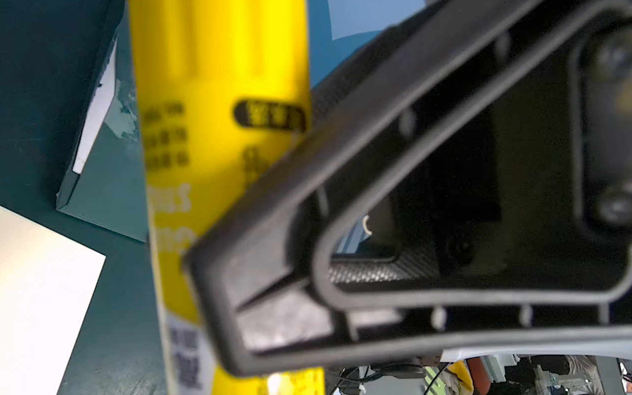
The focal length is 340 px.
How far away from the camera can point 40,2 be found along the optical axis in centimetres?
24.8

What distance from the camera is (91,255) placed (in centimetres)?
21.8

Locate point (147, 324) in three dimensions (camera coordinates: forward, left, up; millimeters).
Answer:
(236, 128, -91)

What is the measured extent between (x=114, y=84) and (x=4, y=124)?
0.306 ft

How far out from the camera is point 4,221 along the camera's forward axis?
0.600ft

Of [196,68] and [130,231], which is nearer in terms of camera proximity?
[196,68]

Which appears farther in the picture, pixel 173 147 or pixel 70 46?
pixel 70 46

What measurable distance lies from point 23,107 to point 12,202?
0.063 m

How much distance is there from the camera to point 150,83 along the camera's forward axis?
54 mm

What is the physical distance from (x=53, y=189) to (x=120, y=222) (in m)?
0.048

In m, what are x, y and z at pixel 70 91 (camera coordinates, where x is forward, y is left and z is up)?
(0.244, 0.184, 0.073)

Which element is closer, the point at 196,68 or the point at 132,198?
the point at 196,68

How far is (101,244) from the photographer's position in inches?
8.94

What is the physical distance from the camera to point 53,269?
0.641 feet

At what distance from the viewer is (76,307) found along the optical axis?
0.655ft

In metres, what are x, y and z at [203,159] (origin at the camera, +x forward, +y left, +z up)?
(0.051, 0.018, 0.005)

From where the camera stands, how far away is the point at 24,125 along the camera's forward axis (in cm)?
21.0

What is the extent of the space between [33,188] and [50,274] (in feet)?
0.176

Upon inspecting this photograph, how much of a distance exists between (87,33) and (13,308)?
209 mm

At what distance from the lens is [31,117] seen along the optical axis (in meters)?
0.215

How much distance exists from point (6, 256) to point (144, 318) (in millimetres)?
95
